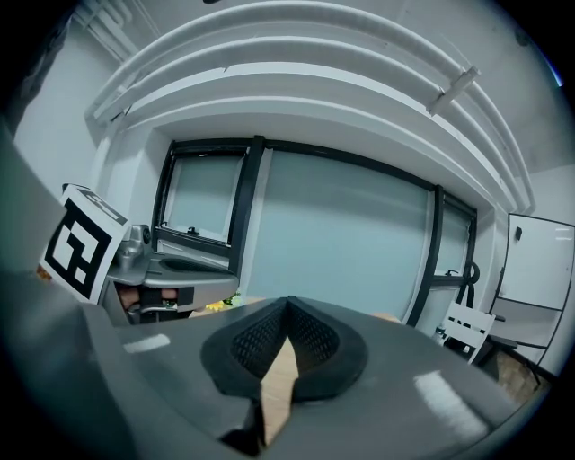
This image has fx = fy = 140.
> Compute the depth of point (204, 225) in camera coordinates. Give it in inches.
40.4 inches
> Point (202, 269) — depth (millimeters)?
153 millimeters
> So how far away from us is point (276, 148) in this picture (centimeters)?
95.3 centimeters
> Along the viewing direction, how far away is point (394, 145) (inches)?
25.3 inches
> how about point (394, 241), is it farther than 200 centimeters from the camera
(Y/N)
N
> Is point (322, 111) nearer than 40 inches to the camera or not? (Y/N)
Y
